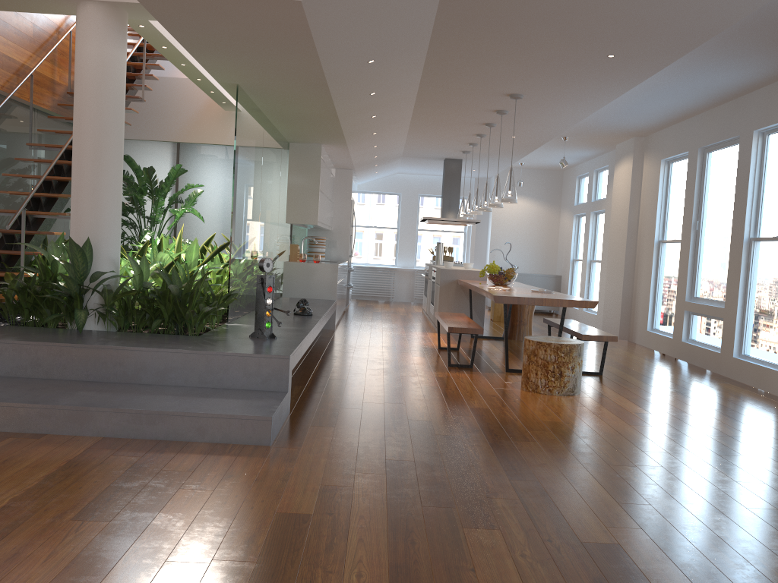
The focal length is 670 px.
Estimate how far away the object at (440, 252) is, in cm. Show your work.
Endpoints: (439, 241), (439, 265)
Real span: about 37.1 cm
Apparent span = 265 - 241 = 24 px
Depth = focal length * real span / apparent span = 670 * 37.1 / 24 = 1035.7 cm
